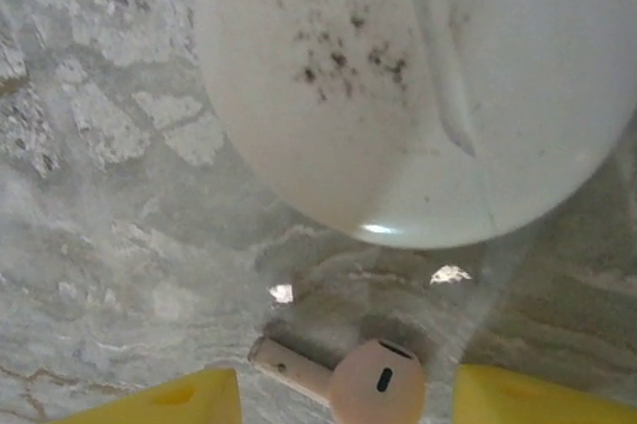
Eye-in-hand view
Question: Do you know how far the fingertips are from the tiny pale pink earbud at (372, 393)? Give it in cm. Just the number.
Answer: 0.6

